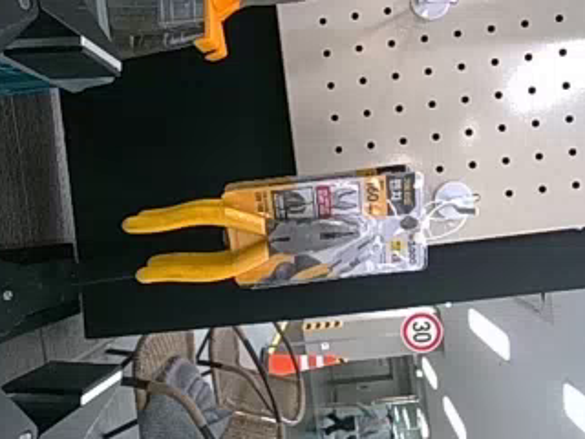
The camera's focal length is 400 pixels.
cream pegboard position in the image: <510, 110>
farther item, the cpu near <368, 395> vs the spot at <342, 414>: cpu not found
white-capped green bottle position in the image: not found
white hook pixel: <452, 196>
the spot at <172, 198> distance to camera: 0.439 m
